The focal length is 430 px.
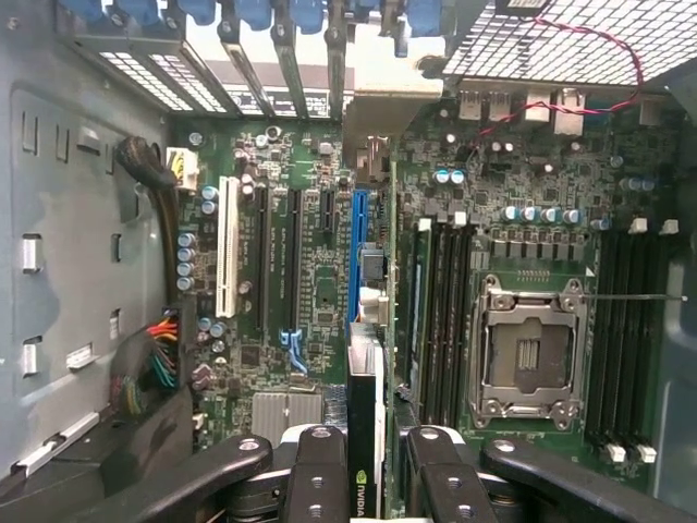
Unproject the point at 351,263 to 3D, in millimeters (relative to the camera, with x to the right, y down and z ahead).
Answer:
(2, -2, 273)

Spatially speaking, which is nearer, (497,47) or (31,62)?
(31,62)

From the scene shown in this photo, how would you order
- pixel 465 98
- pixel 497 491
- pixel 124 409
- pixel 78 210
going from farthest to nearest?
pixel 465 98 → pixel 124 409 → pixel 78 210 → pixel 497 491

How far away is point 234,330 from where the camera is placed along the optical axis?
0.277 m

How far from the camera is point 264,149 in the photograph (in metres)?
0.271

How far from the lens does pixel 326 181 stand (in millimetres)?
273

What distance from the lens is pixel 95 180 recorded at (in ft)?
0.635

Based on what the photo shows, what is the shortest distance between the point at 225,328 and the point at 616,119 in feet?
0.930

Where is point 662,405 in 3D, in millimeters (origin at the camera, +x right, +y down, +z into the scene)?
(210, 93, 283)

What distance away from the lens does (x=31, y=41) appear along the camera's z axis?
0.149 meters

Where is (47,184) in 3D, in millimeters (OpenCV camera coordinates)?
(-114, -31, 162)

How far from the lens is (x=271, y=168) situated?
0.272 metres

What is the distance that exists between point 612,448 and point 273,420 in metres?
0.219

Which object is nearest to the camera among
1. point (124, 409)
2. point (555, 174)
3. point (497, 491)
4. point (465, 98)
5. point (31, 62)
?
point (497, 491)

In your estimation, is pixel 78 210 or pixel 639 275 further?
pixel 639 275

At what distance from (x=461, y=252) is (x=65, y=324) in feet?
0.707

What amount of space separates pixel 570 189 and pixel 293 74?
19.2 centimetres

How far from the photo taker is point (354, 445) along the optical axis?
0.399 feet

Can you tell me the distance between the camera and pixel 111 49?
169 mm

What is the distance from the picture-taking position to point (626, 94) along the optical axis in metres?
0.248

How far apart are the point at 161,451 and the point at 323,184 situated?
176mm

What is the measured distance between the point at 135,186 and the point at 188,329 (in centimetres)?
9.0
